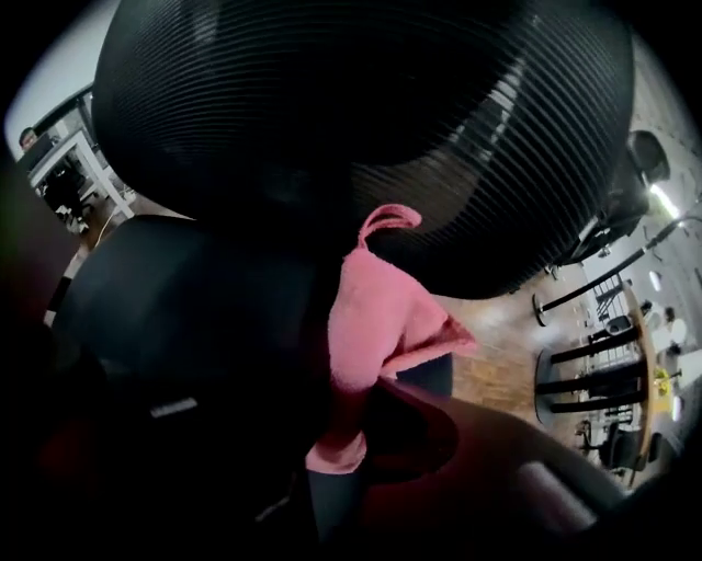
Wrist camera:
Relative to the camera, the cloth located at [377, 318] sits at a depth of 9.5 centimeters.
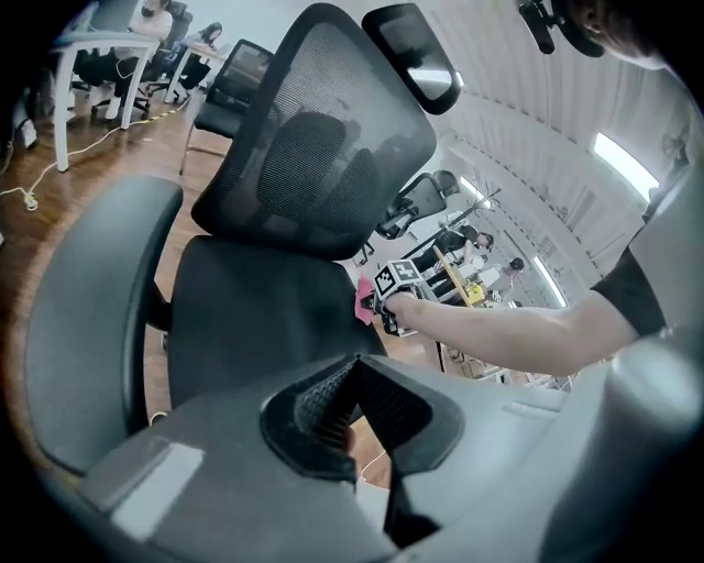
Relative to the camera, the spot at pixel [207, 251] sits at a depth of 26.6 centimeters.
